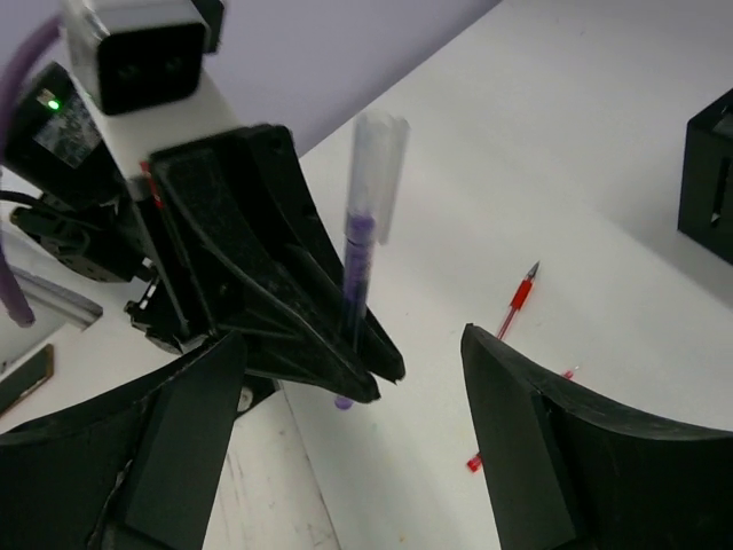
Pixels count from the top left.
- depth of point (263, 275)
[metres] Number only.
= 0.177
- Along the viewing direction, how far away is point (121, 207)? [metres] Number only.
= 0.256
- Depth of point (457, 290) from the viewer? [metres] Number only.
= 0.468
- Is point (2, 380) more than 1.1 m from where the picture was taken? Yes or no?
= no
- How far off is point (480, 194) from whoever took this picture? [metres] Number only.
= 0.520
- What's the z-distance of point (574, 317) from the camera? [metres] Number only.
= 0.399
